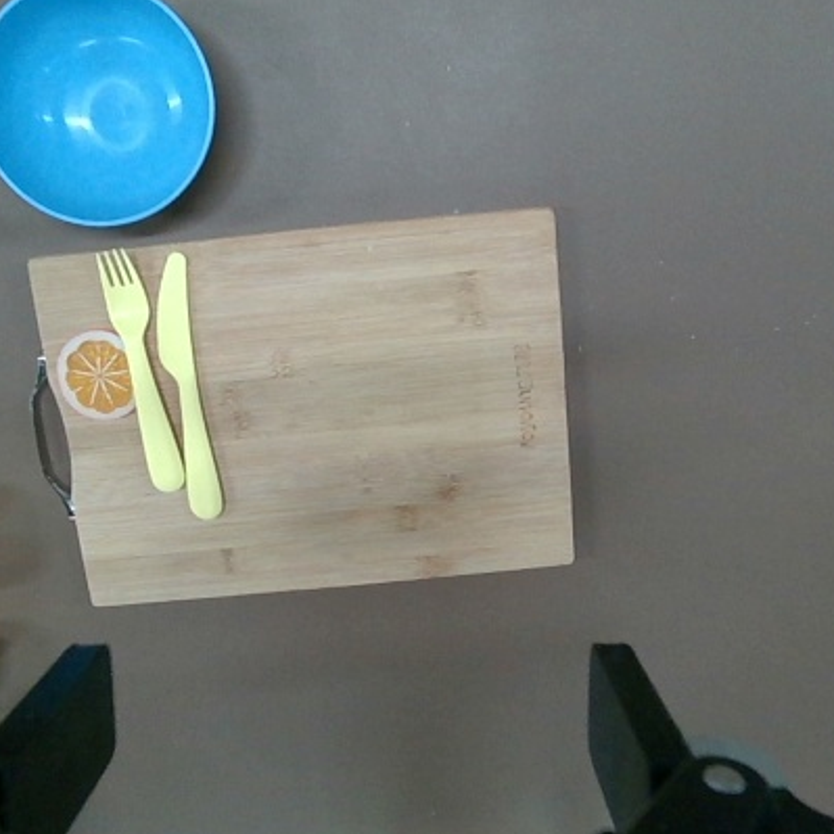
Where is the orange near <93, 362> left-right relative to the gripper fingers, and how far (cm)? 18.7 centimetres to the left.
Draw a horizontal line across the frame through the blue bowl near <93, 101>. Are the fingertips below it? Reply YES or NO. YES.
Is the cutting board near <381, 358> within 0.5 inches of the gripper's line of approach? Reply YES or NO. NO.
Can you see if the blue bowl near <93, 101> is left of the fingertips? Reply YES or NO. YES.
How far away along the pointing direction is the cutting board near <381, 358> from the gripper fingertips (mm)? 356 millimetres.
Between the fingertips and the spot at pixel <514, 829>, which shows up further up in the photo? The fingertips.
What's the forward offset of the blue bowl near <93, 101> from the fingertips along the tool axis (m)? 0.337 metres.
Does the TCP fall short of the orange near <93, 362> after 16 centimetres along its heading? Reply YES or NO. YES.
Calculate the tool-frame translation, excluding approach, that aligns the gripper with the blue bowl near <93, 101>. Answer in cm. 17.7 centimetres to the left; 18.6 centimetres up.
